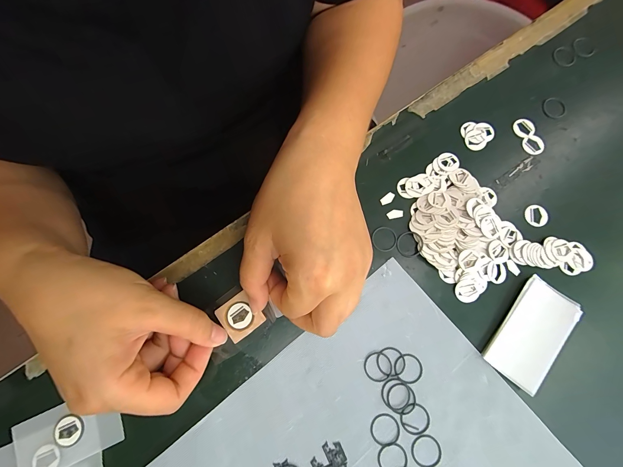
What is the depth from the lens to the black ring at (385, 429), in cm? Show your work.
Opposite edges: (384, 413), (384, 446)
Real size across the line of sight ~ 2.4 cm
Size in the image = 446 - 413 = 33 px
Focal length ~ 290 px
Depth = focal length * real size / size in the image = 290 * 2.4 / 33 = 21.1 cm
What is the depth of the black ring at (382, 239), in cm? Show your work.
Opposite edges: (371, 237), (397, 238)
Real size across the line of sight ~ 2.1 cm
Size in the image = sqrt((397 - 371)**2 + (238 - 237)**2) = 26 px
Depth = focal length * real size / size in the image = 290 * 2.1 / 26 = 23.4 cm
